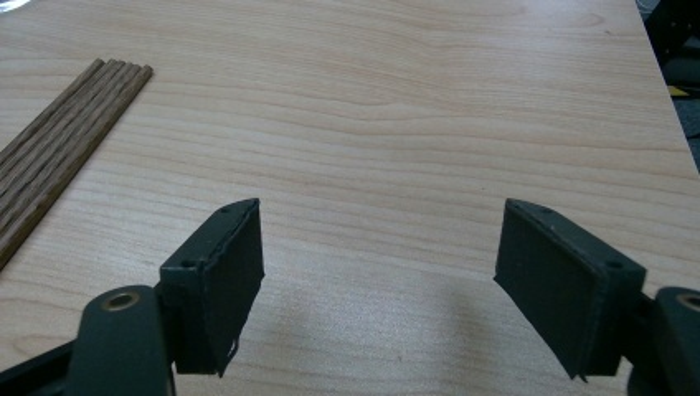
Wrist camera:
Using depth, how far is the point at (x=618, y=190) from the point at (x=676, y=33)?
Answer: The distance is about 51.8in.
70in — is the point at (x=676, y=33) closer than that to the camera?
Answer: Yes.
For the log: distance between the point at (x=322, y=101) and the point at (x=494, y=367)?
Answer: Close to 5.0in.
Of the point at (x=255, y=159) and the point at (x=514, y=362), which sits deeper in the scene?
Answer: The point at (x=255, y=159) is the farther one.
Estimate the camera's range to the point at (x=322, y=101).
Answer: Somewhere near 6.7in.
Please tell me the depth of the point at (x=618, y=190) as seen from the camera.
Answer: Around 5.6in.
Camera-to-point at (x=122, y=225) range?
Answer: Estimated at 5.4in.
